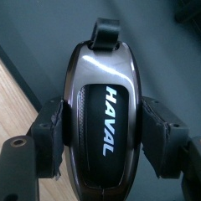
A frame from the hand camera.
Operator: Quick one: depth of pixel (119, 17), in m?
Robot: Maybe 0.154 m.
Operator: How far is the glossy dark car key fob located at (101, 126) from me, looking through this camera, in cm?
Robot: Maybe 8.9 cm.
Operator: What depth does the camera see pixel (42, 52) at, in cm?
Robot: Its depth is about 14.3 cm.
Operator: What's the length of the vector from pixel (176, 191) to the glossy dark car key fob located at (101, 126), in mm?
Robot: approx 124 mm
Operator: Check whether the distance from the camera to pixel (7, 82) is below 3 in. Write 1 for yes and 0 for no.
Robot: 0
